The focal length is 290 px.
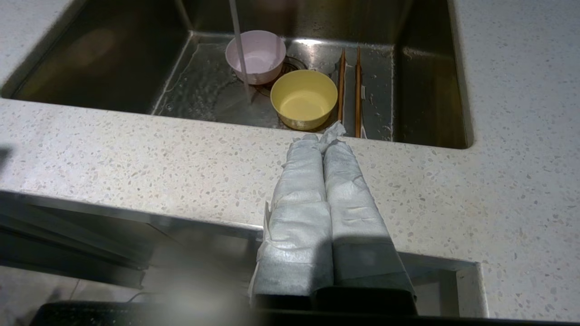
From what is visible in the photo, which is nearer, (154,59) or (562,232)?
(562,232)

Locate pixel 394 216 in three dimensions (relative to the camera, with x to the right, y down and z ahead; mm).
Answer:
(86, 43, 241)

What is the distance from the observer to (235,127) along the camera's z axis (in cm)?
28.9

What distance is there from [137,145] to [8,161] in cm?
12.7

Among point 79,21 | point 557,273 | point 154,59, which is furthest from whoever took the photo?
point 154,59

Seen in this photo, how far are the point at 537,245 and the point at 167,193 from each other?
307 millimetres

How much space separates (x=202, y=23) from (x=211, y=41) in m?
0.044

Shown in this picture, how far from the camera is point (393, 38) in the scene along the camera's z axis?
61.5 cm

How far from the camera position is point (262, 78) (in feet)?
1.966

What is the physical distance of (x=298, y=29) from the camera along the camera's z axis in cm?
65.0

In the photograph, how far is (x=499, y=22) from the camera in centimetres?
34.6

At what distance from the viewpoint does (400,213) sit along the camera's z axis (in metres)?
0.242

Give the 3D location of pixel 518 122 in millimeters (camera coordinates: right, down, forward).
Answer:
(221, -41, 281)

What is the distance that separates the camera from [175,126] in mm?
293

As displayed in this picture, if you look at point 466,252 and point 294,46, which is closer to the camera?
point 466,252

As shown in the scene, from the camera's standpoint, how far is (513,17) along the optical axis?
349mm

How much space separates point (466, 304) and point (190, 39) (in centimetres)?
74.1

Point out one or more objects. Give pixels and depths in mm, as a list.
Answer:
- yellow bowl (304, 97): 579 mm
- pink bowl (255, 55): 639 mm
